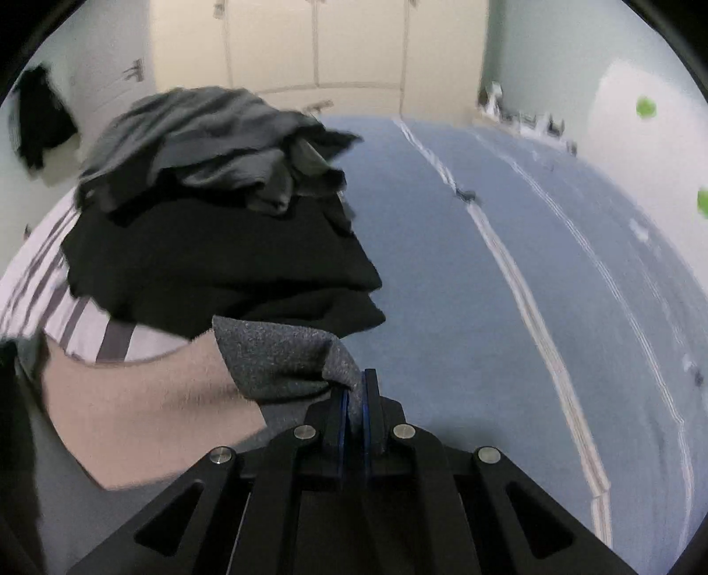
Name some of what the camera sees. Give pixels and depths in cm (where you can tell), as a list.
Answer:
- grey knit garment (278, 354): 11.5 cm
- blue cover (486, 288): 21.0 cm
- black garment (212, 265): 16.1 cm
- cream wardrobe (319, 44)

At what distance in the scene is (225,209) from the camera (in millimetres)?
175

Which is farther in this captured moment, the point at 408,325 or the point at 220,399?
the point at 408,325

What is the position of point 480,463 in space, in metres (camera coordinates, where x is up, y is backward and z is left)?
(-0.041, -0.057, -0.033)

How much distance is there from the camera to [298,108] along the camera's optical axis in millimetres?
982

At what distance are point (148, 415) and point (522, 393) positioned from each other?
22.4 cm

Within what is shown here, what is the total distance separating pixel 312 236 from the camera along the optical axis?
0.200m

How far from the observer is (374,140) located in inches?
16.73

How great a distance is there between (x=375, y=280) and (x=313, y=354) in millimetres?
109

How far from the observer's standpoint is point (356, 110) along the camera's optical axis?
101.3 centimetres

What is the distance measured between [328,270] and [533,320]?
0.169 metres

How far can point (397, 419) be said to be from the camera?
0.271 ft

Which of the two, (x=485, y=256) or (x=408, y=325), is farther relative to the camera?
(x=485, y=256)

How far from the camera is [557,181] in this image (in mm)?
397

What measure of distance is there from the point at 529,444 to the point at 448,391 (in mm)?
66

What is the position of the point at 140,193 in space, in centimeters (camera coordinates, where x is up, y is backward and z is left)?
(8.5, -14.5, 16.1)

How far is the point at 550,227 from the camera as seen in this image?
0.278 metres

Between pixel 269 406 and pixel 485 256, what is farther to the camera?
pixel 485 256
